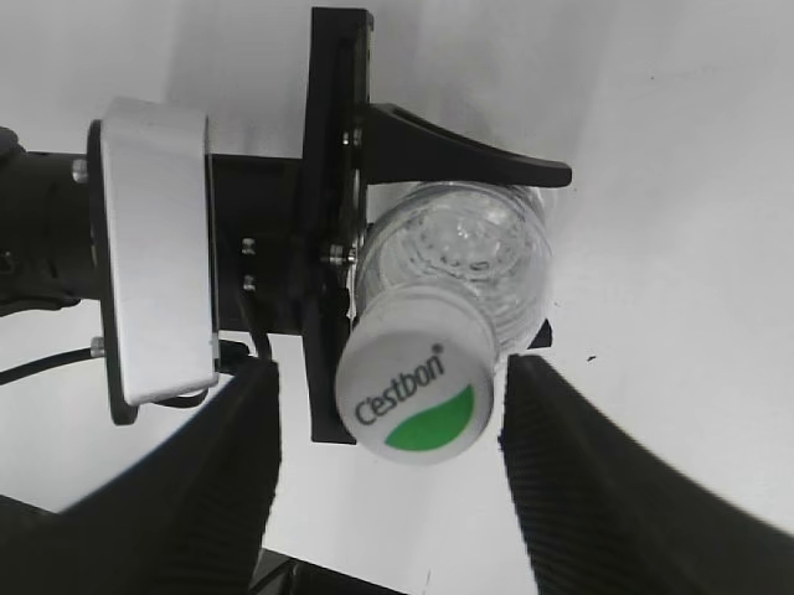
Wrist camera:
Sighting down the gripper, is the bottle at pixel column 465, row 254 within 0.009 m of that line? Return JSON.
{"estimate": false}
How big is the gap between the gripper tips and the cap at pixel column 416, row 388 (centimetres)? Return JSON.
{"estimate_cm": 0.6}
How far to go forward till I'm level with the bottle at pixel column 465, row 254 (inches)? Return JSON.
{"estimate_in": 2.5}
